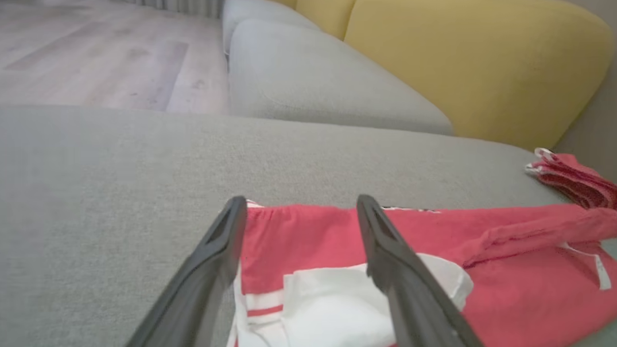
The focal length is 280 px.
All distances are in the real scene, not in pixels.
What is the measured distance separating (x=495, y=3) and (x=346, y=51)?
499 millimetres

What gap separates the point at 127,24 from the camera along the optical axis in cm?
216.1

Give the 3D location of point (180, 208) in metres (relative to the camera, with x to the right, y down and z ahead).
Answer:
(-0.105, 0.029, 0.226)

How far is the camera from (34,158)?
0.790 feet

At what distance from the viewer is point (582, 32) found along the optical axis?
2.060ft

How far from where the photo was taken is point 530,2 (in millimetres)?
691

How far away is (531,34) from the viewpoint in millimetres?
661

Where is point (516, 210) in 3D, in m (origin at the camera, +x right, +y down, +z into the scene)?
(0.230, 0.041, 0.311)

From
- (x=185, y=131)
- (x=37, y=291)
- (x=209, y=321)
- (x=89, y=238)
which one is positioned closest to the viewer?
(x=209, y=321)

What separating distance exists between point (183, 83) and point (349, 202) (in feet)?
4.615

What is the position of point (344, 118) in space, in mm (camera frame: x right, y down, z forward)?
(81, -124, 641)

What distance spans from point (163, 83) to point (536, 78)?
1448 mm

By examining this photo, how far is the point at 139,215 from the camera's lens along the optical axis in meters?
0.212

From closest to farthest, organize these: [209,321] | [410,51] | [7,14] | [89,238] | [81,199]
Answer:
1. [209,321]
2. [89,238]
3. [81,199]
4. [410,51]
5. [7,14]

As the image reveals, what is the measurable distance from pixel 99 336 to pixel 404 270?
0.168m

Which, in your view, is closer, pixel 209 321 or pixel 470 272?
pixel 209 321

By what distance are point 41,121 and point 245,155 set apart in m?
0.231

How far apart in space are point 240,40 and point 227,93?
0.374m

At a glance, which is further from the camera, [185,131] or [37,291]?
[185,131]

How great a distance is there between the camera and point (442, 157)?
0.431m

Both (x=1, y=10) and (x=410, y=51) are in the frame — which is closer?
(x=410, y=51)

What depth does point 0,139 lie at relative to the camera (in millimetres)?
254

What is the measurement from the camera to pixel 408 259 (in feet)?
0.248
